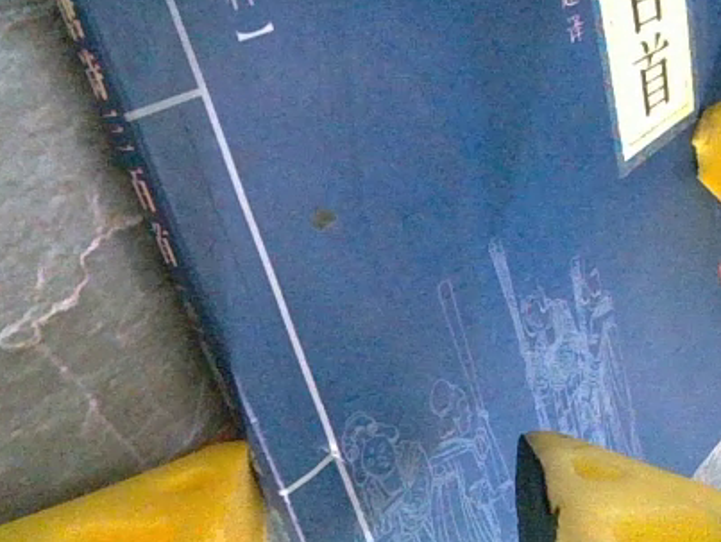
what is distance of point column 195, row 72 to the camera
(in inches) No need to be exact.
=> 3 in.
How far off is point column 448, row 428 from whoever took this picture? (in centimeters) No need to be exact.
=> 11 cm.
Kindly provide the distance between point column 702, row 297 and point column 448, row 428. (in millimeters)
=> 81 mm.
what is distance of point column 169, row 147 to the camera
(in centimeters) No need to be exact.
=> 8 cm.
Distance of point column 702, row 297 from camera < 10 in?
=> Yes.
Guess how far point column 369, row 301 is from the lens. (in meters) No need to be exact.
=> 0.10 m.
